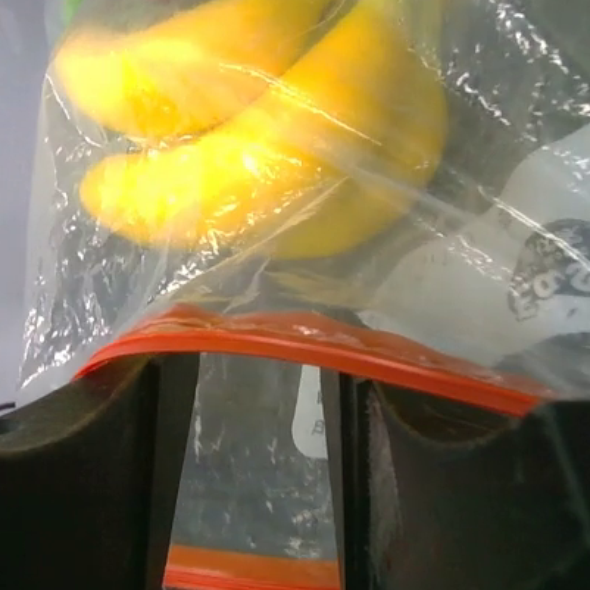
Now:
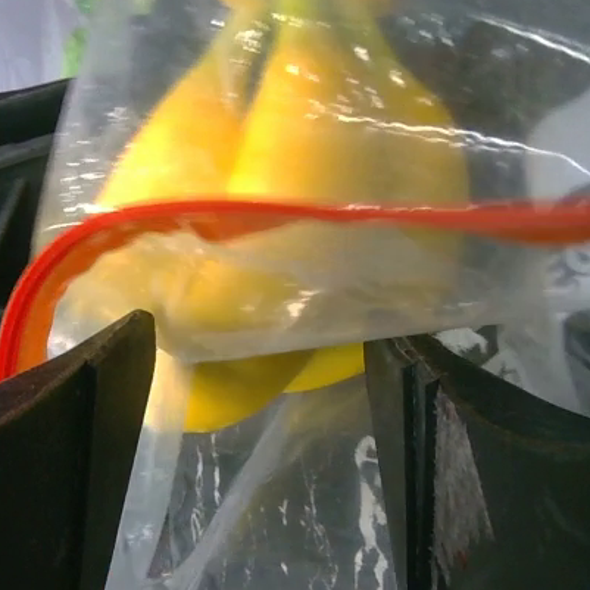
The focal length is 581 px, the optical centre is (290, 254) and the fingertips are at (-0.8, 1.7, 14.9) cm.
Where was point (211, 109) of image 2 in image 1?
[289, 18]
